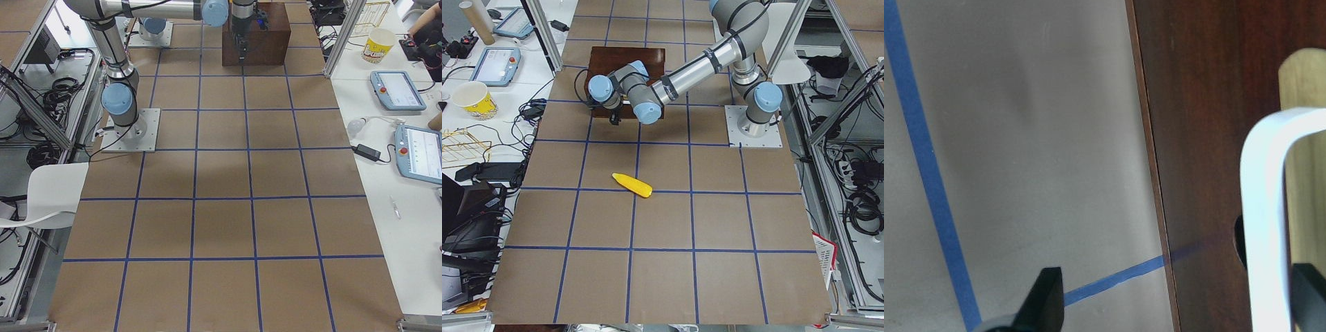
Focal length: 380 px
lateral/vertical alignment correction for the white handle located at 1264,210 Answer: Right: 28 millimeters and up: 37 millimeters
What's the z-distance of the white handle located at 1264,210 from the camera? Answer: 128 millimeters
